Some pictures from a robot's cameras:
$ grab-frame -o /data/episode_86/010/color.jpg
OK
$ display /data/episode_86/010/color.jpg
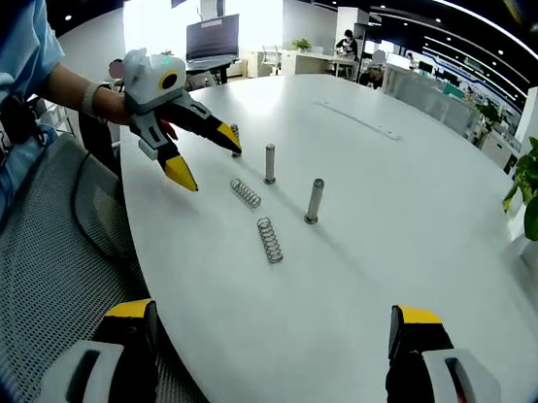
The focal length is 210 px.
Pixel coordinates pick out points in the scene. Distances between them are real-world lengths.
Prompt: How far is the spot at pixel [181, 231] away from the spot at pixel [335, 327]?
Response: 19.9cm

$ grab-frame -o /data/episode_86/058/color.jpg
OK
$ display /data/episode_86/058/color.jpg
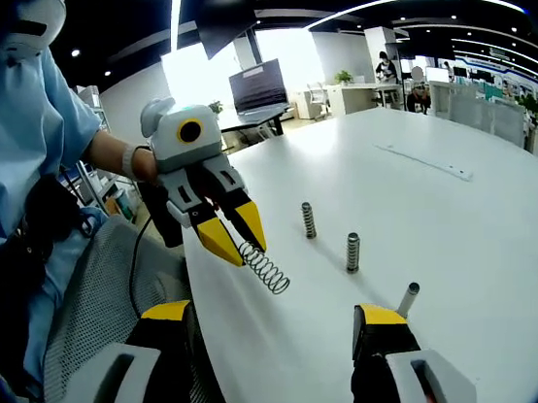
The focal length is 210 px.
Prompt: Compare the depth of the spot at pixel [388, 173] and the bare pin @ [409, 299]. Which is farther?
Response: the spot at pixel [388, 173]

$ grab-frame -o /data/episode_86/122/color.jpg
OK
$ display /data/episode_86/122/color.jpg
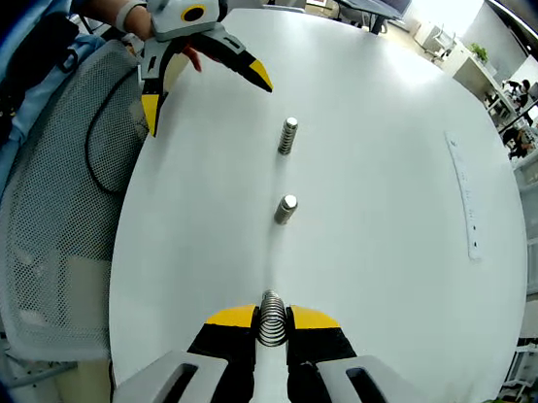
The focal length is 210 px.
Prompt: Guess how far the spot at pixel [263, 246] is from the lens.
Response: 21.9cm

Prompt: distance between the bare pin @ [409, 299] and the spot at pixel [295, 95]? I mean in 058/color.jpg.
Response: 478.9cm

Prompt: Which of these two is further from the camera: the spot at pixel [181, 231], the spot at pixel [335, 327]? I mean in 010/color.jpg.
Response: the spot at pixel [181, 231]

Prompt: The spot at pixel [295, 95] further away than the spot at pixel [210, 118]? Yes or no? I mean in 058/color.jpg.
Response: yes

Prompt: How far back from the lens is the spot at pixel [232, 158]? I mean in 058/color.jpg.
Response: 76.2cm

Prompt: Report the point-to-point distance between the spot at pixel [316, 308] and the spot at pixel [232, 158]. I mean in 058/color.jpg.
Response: 65.2cm

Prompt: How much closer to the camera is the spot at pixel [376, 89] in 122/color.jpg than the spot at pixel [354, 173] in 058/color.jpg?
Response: 10.8cm

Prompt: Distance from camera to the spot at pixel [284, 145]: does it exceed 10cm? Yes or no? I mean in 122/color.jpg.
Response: yes

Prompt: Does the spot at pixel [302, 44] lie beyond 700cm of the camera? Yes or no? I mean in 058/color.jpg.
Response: no

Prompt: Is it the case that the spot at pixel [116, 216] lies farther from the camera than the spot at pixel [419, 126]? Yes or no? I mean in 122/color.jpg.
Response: no

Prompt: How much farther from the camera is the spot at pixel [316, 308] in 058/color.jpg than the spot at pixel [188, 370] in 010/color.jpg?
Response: 8.6cm

